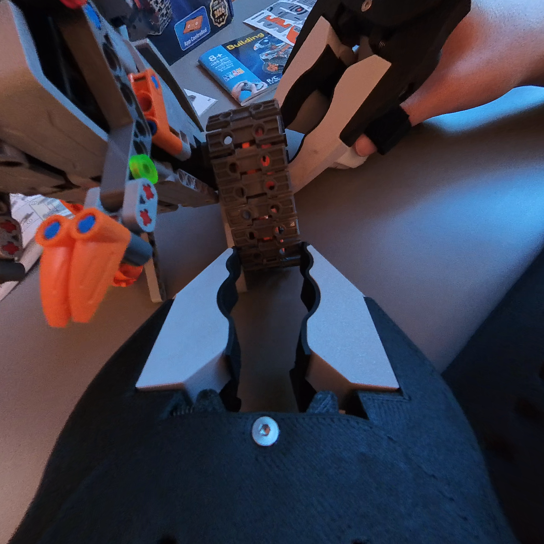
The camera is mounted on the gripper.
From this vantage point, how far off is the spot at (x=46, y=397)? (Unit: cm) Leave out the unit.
15.9
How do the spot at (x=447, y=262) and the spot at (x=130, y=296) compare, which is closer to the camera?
spot at (x=447, y=262)
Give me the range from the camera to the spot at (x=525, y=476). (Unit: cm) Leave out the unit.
9.3
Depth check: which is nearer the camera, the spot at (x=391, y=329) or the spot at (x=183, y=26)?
spot at (x=391, y=329)
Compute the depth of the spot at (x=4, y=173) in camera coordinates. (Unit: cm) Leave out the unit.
7.5
